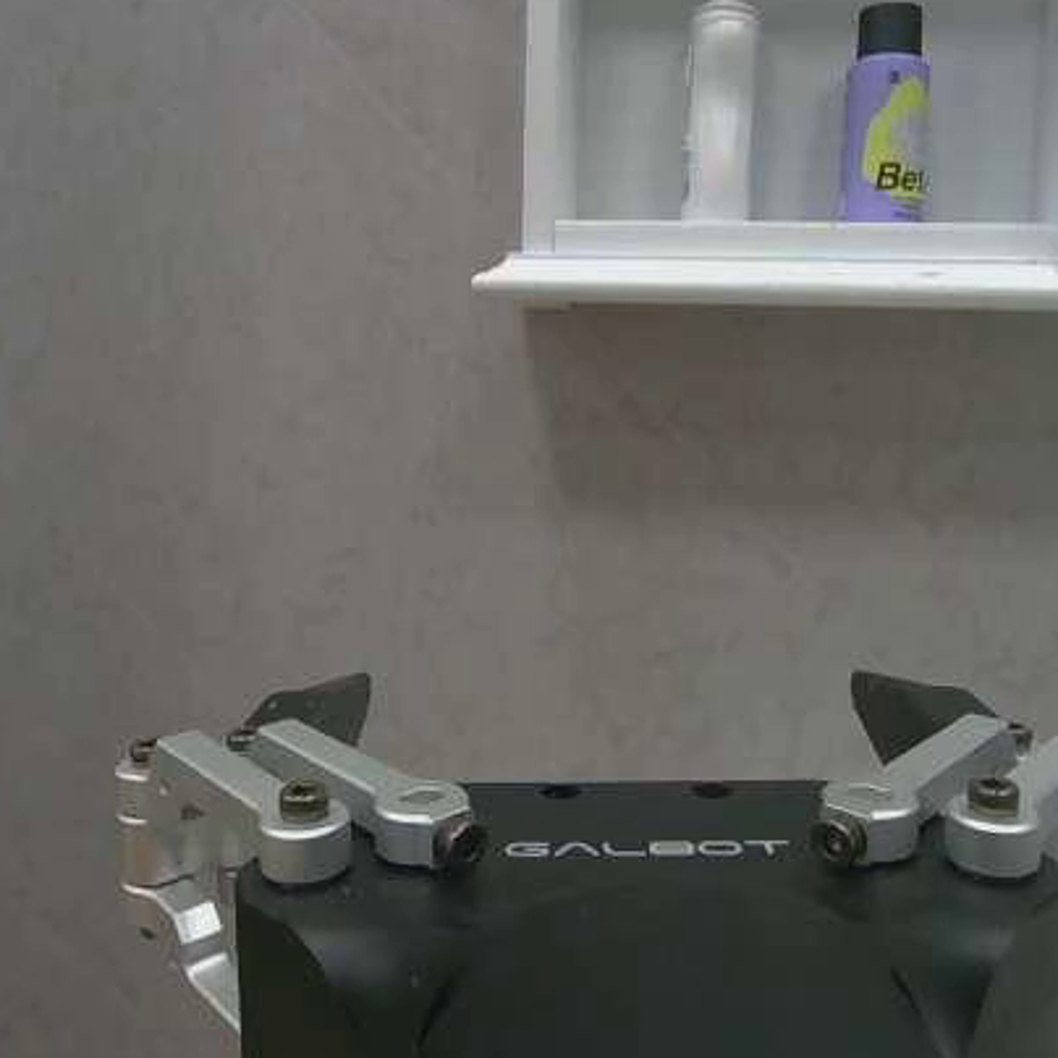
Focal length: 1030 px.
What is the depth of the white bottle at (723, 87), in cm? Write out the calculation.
Physical size ≈ 3.8 cm
Edges: (686, 86), (756, 89)
Apparent size = sqrt((756 - 686)^2 + (89 - 86)^2) = 70 px
Distance from the camera = focal length * physical size / apparent size = 1030 * 3.8 / 70 = 55.9 cm
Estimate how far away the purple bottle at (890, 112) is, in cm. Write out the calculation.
Physical size ≈ 4.2 cm
Edges: (847, 111), (928, 113)
Apparent size = sqrt((928 - 847)^2 + (113 - 111)^2) = 81 px
Distance from the camera = focal length * physical size / apparent size = 1030 * 4.2 / 81 = 53.4 cm
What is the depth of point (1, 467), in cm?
69.9
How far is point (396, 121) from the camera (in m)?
0.64
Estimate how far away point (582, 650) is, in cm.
65.3
